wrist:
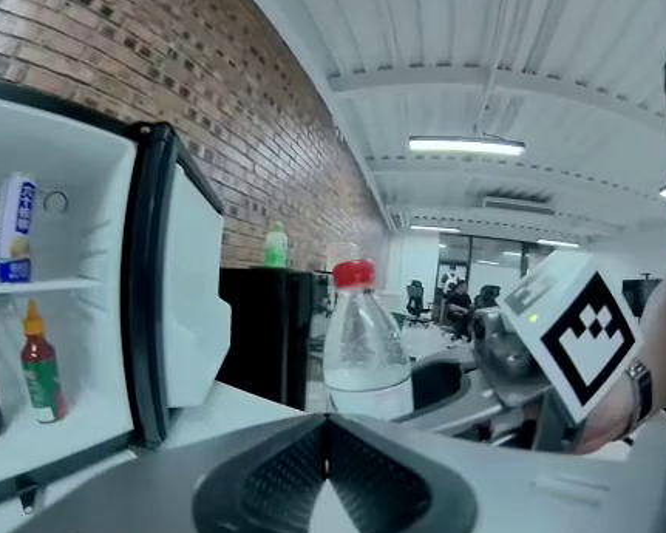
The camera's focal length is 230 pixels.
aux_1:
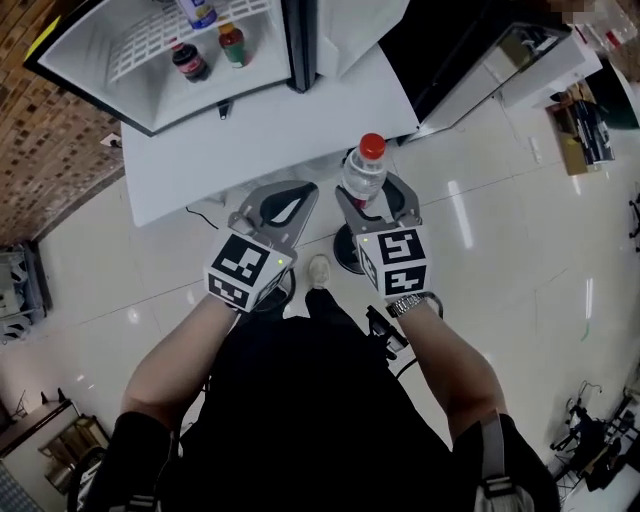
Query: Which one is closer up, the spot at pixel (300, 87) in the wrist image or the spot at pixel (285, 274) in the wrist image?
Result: The spot at pixel (285, 274) in the wrist image
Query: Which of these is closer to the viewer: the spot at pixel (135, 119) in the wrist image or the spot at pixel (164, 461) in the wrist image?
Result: The spot at pixel (164, 461) in the wrist image
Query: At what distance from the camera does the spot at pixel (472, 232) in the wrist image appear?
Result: 4.720m
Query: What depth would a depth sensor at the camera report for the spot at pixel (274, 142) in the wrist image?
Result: 1.206m
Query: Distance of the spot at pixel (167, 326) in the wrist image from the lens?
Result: 0.279m
